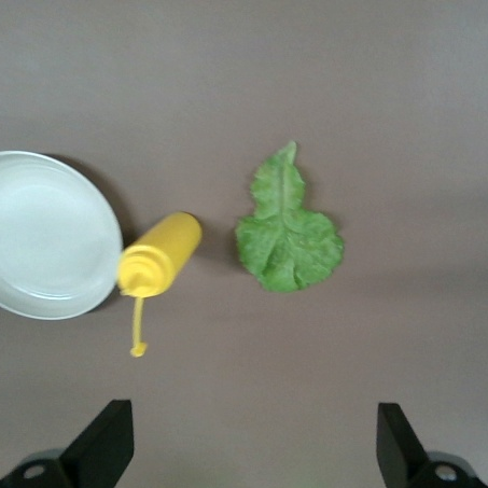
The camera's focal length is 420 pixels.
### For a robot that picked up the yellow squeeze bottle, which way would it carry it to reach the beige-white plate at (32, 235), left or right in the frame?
left

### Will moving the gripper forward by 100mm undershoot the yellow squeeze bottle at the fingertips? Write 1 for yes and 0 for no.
1

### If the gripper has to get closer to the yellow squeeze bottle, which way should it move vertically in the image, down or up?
up

